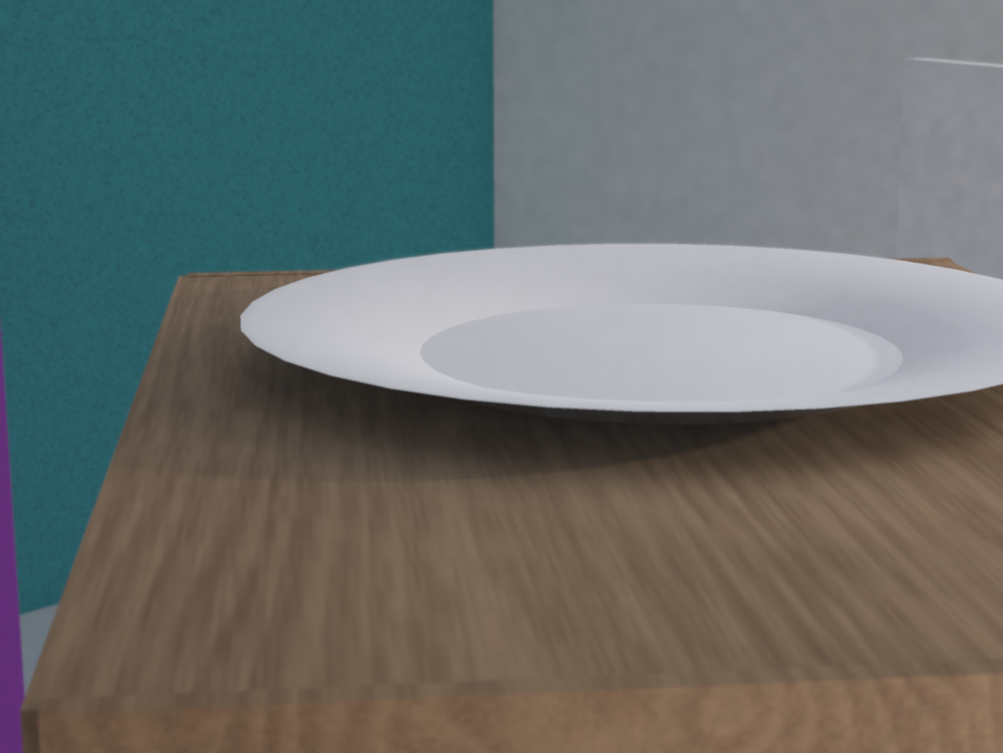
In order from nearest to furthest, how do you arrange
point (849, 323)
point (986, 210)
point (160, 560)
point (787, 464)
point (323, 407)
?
point (160, 560)
point (787, 464)
point (323, 407)
point (849, 323)
point (986, 210)

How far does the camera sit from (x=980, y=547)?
0.40m

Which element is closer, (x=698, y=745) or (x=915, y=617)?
(x=698, y=745)

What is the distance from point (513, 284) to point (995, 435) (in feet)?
0.68

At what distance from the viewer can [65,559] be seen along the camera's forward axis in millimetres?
3842

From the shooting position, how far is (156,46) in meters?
3.81

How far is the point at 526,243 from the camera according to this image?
177.56 inches

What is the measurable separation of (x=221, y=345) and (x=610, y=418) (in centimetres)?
15.6

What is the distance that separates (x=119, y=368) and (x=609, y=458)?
3.48 m

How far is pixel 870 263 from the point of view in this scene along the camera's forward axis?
0.66 meters

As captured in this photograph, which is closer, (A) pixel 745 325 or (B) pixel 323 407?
(B) pixel 323 407

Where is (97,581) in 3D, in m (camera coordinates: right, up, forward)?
(-0.082, -0.041, 0.383)

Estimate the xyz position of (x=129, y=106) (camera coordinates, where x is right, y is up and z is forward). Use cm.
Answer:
(-74.2, 53.7, 378.1)

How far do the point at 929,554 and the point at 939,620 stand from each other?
0.04 metres

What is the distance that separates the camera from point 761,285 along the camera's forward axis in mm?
652

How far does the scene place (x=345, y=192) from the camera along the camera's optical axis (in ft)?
13.85

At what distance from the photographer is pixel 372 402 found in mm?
528
